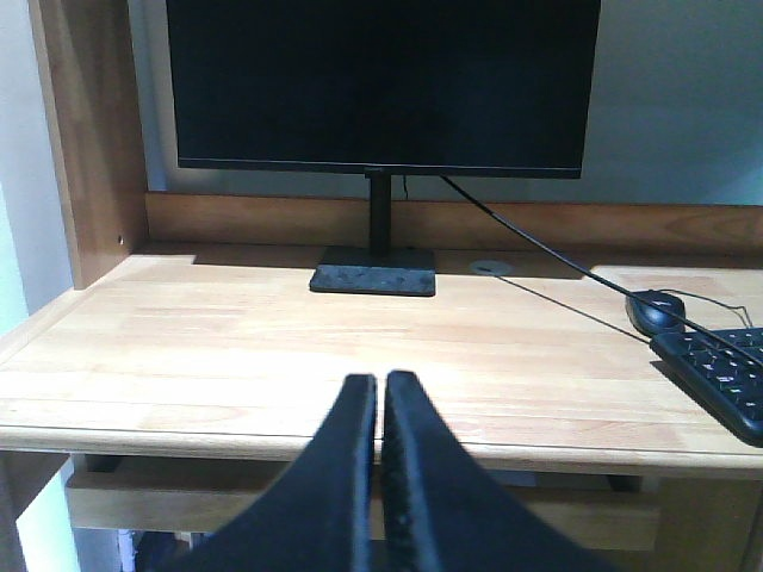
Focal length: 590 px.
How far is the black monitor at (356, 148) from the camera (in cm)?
76.9
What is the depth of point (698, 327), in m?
0.601
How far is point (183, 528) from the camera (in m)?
0.553
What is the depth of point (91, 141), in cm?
77.7
